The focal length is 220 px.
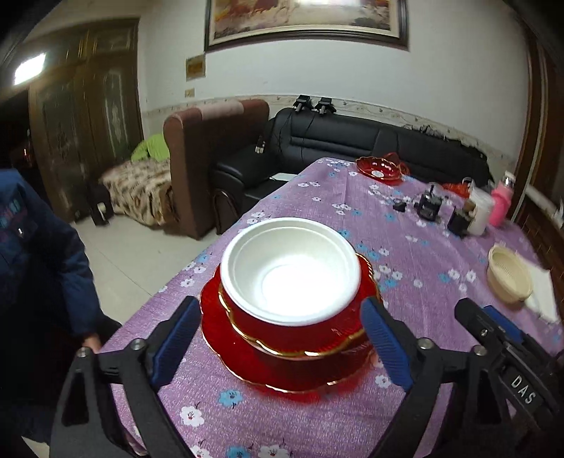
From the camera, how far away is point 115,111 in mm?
1878

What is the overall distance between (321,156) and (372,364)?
149.2cm

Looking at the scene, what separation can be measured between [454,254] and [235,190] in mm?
1240

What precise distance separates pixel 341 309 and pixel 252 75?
215.0 cm

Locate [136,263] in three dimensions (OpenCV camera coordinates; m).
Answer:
(-1.080, 0.193, 1.347)

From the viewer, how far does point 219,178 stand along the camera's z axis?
1.355 m

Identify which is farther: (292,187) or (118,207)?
(118,207)

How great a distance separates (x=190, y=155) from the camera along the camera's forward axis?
3.823 feet

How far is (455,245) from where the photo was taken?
38.0 cm

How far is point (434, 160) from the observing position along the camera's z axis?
1.198m

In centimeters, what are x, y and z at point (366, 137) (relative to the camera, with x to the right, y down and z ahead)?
(60.1, -70.9, 134.0)

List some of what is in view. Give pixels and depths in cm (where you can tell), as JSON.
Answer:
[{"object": "purple floral cloth", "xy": [405, 254], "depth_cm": 36.1}, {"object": "blue jacket", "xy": [32, 247]}, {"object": "white bowl", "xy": [289, 268], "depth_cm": 25.3}, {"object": "red gold-rimmed bowl", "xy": [300, 329], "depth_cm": 17.4}, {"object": "red plate", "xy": [226, 338], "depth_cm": 19.2}]

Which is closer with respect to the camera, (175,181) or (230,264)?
(230,264)

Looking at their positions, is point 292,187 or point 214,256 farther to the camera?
point 292,187

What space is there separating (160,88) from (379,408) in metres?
3.276

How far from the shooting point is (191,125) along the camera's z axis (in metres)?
1.063

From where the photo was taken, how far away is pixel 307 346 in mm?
166

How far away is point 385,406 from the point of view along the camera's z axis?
0.160m
